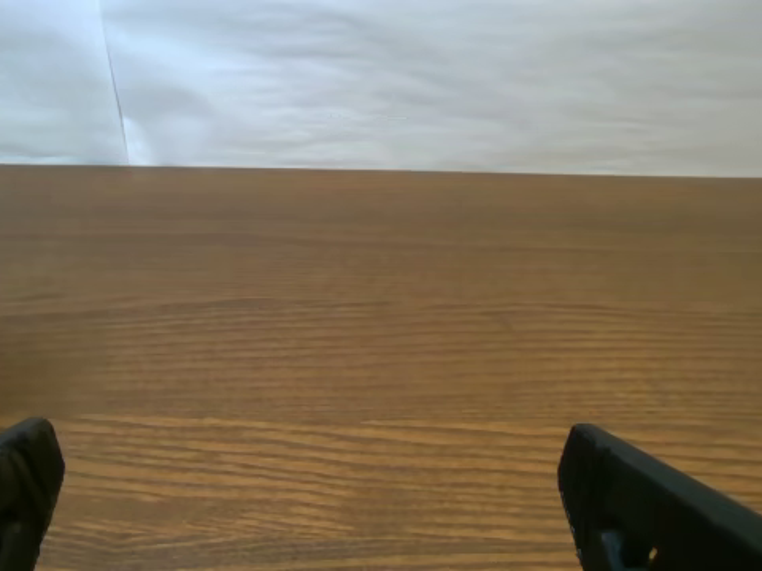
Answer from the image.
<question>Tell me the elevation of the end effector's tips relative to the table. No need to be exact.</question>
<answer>Around 17 centimeters</answer>
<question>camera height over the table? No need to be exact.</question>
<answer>Around 25 centimeters</answer>
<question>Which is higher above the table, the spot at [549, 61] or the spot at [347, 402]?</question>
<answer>The spot at [549, 61]</answer>
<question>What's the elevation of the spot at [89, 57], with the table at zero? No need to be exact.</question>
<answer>Around 12 centimeters</answer>
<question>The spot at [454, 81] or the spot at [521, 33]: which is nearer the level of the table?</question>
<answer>The spot at [454, 81]</answer>
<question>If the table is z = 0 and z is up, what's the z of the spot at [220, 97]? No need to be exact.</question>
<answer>Around 8 centimeters</answer>
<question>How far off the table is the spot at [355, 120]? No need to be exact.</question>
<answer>Around 6 centimeters</answer>
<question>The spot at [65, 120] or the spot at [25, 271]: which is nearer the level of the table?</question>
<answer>The spot at [25, 271]</answer>
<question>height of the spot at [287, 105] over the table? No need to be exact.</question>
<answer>Around 7 centimeters</answer>
